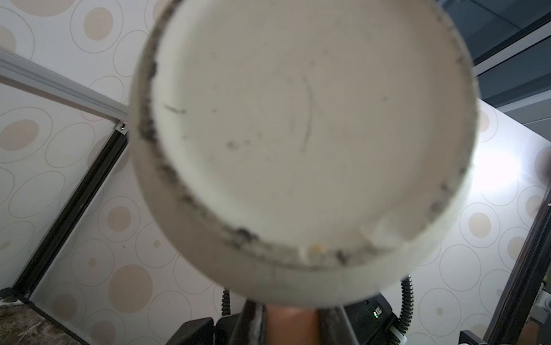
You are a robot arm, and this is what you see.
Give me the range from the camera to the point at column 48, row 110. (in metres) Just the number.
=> 0.492
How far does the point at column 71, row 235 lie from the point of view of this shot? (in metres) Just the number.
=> 0.696
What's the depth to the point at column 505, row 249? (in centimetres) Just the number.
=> 65.6
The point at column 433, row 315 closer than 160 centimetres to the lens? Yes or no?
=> yes
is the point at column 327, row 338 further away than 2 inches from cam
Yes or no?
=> yes
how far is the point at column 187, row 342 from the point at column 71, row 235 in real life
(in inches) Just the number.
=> 27.7
